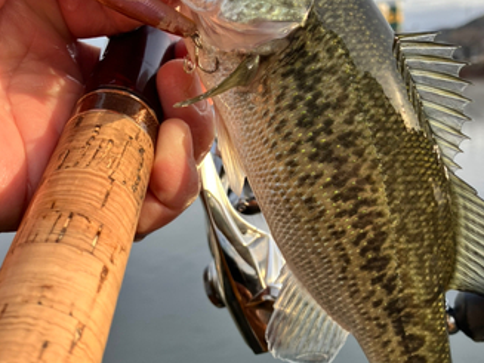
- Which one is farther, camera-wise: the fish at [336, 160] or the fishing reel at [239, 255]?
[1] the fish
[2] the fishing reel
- 2
